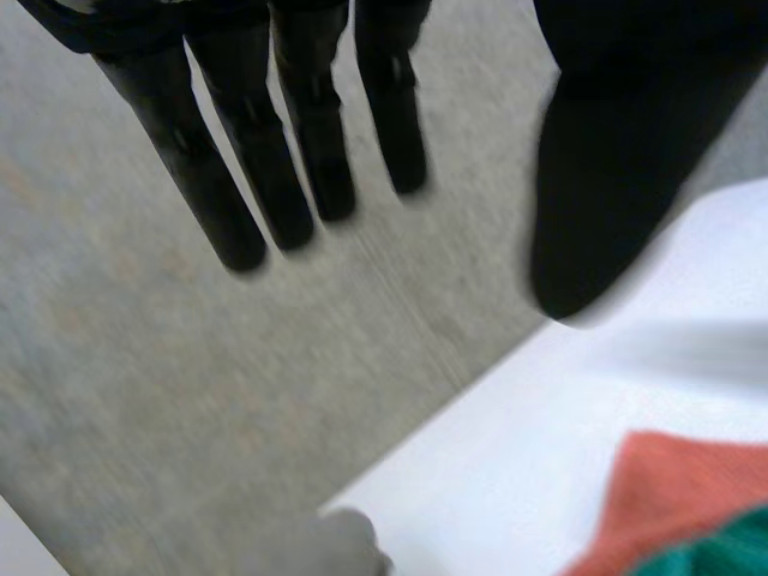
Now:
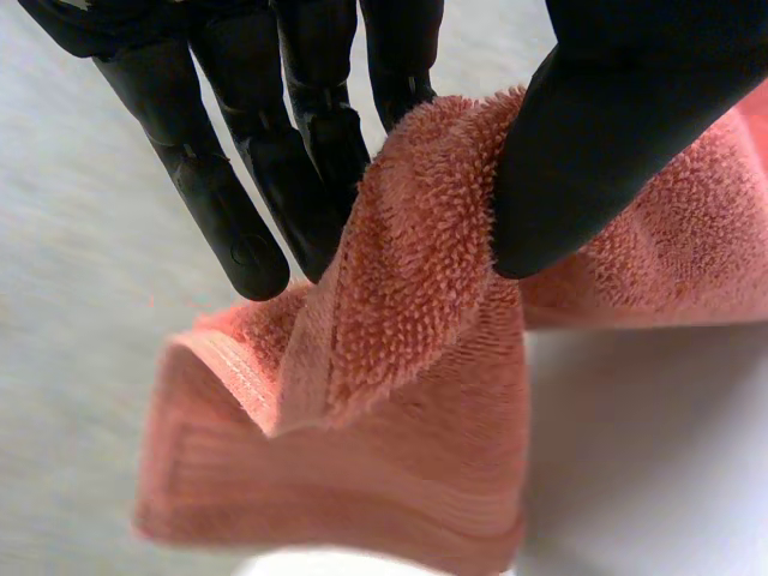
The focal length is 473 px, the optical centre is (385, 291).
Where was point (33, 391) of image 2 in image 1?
[184, 315]
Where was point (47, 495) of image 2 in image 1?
[182, 395]
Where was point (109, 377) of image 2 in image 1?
[239, 316]
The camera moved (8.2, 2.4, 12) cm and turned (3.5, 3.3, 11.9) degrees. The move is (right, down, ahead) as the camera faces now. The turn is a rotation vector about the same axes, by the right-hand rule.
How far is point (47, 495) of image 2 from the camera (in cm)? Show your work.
Match in image 1: (182, 395)
Lens distortion: small
Without the rotation = (182, 395) rotated by (-3.5, -3.3, -11.9) degrees = (175, 473)
Disparity in x = 175 - 47 = 128 px
Pixels from centre = 175 - 385 = -210 px
Depth = (focal length * move right - pixels from centre * move ahead) / disparity = (473 * 8.2 - (-210) * 12) / 128 = (3878.6 - (-2520)) / 128 = 6398.6 / 128 = 50.0 cm
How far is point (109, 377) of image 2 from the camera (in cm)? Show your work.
Match in image 1: (239, 316)
Lens distortion: small
Without the rotation = (239, 316) rotated by (-3.5, -3.3, -11.9) degrees = (219, 379)
Disparity in x = 219 - 109 = 110 px
Pixels from centre = 219 - 385 = -166 px
Depth = (focal length * move right - pixels from centre * move ahead) / disparity = (473 * 8.2 - (-166) * 12) / 110 = (3878.6 - (-1992)) / 110 = 5870.6 / 110 = 53.4 cm
